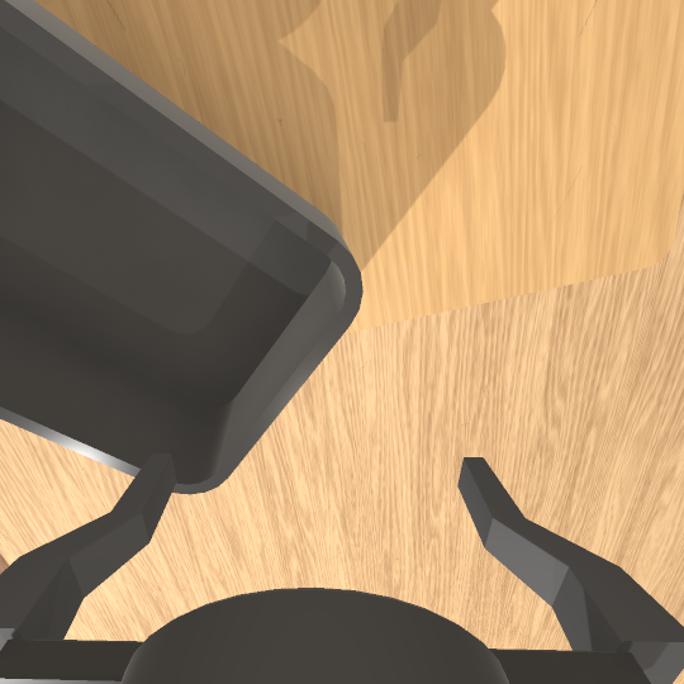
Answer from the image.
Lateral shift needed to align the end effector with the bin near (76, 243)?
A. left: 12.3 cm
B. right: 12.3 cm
A

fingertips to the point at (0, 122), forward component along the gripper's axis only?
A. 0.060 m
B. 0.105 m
B

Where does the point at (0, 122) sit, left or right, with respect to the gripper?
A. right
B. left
B

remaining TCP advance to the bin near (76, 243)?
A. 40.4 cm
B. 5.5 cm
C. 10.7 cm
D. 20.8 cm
C

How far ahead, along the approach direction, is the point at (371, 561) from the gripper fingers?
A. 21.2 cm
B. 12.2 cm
B

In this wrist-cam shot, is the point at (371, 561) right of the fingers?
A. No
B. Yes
B

